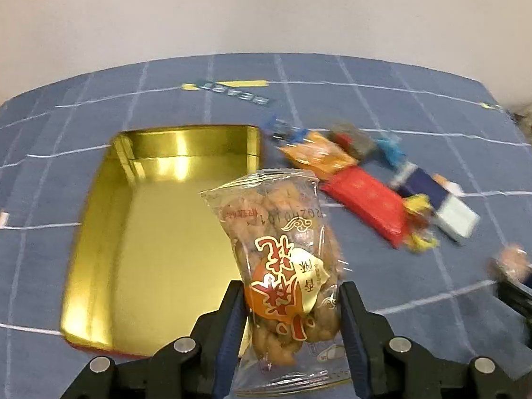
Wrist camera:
The longest side of the red packet at pixel (361,193) is approximately 0.105 metres.
